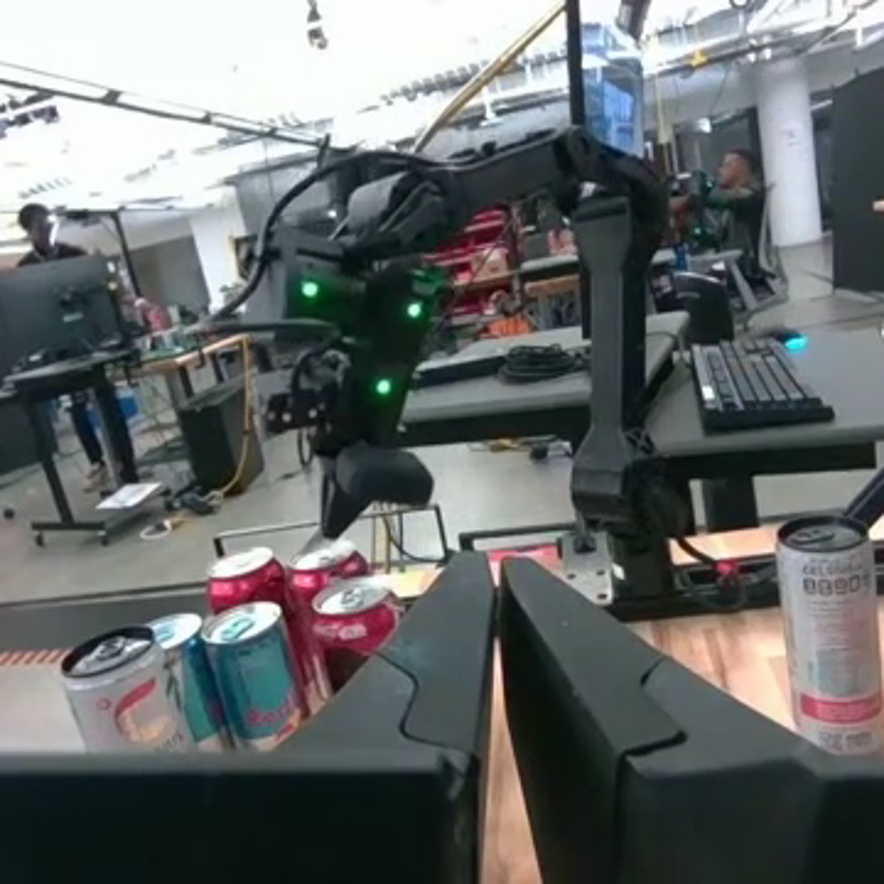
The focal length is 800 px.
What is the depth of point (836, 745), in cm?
52.2
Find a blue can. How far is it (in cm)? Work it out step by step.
Pixel: (244, 634)
Edges: (216, 688), (290, 667)
Apparent size = sqrt((290 - 216)**2 + (688 - 667)**2) = 77 px
True size ~ 4.7 cm
Distance = focal length * true size / apparent size = 800 * 4.7 / 77 = 48.8 cm
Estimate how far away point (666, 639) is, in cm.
71.8
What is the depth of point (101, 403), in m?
4.33
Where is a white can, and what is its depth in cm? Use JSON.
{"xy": [821, 541], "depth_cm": 50.8}
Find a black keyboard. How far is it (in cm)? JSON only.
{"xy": [755, 394], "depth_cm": 107.5}
